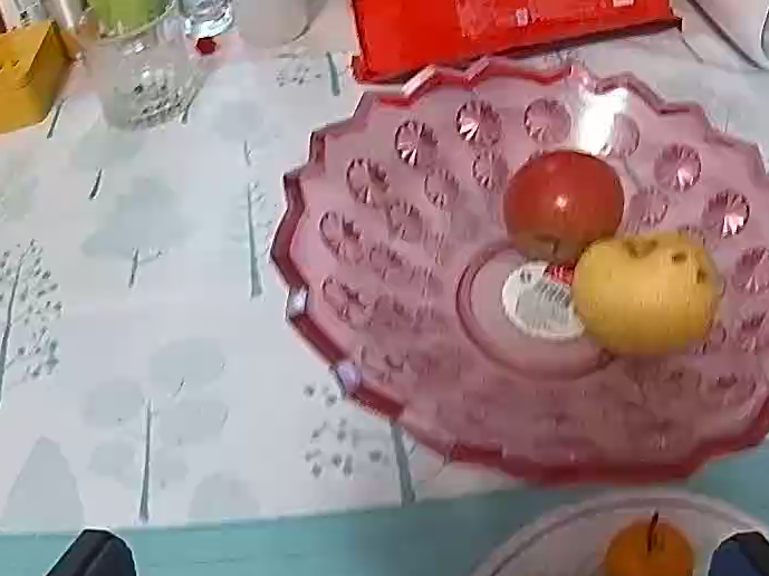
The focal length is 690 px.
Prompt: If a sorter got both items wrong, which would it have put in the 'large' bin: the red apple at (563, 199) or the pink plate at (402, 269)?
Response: The red apple

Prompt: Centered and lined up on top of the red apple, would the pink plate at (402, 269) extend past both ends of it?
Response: Yes

